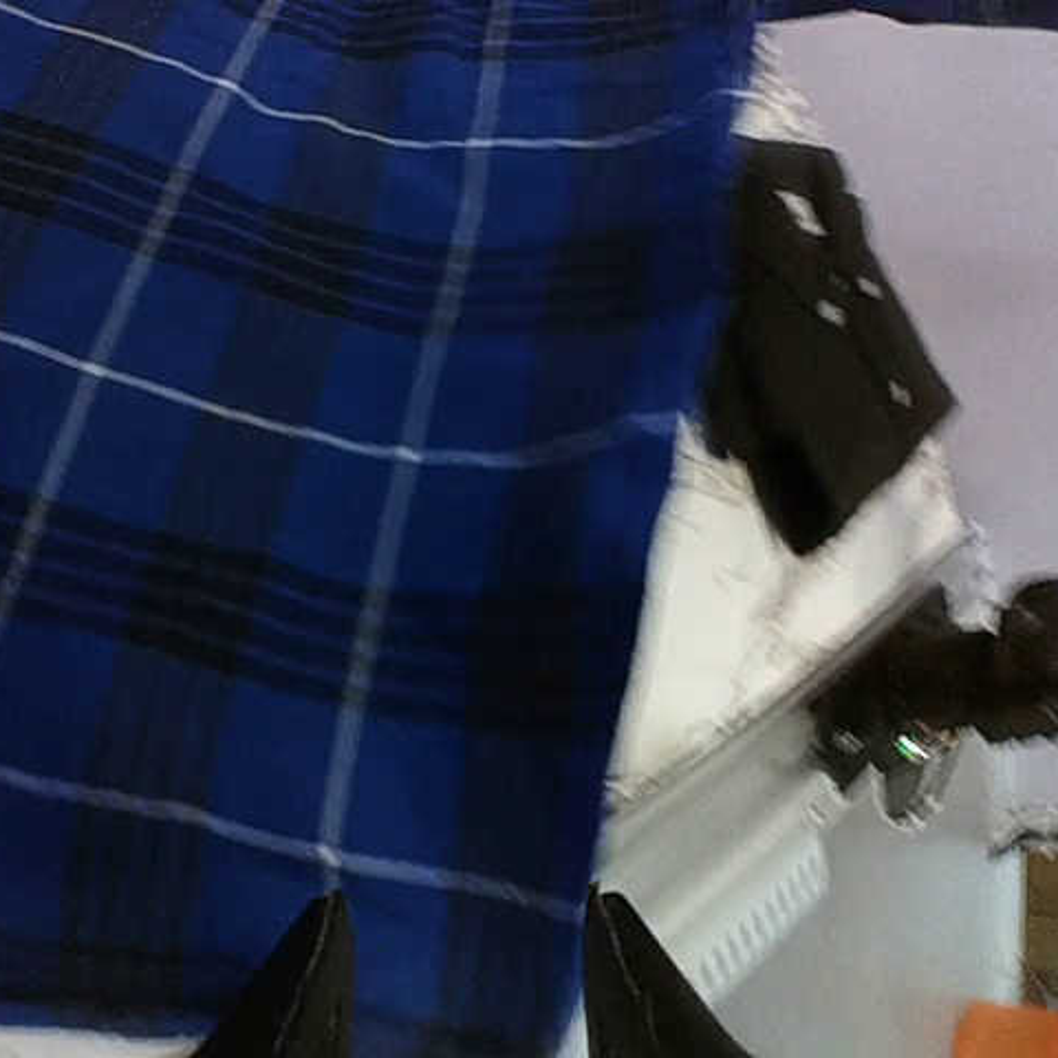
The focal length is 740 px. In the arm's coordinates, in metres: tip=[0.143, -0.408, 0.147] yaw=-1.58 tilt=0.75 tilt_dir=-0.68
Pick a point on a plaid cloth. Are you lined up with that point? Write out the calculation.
Plaid cloth: at (223, 362)
Going straight down, the gripper lands at: (265, 794)
Offset right in the image: about -0.009 m
Offset up in the image: about 0.128 m
Image right, in the arm's axes = (cos(yaw), sin(yaw)) = (cos(-1.58), sin(-1.58)) = (-0.009, -1.000)
Image up, in the arm's axes = (-sin(yaw), cos(yaw)) = (1.000, -0.009)
Move = offset right * image right + offset up * image up = -0.009 * (-0.009, -1.000) + 0.128 * (1.000, -0.009) = (0.128, 0.008) m
New position = tip + move = (0.143, -0.408) + (0.128, 0.008) = (0.271, -0.400) m
Length of the move = sqrt(0.128^2 + 0.008^2) = 0.128 m
Lined up (within 0.02 m)? 0.128 >= 0.02, so no
